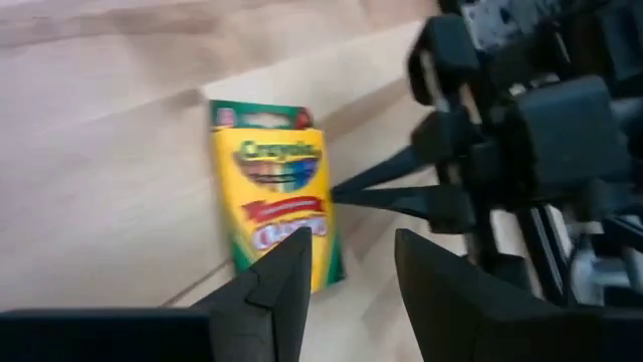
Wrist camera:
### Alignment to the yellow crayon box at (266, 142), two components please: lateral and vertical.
left by 43 mm, up by 15 mm

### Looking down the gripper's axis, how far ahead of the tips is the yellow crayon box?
84 mm

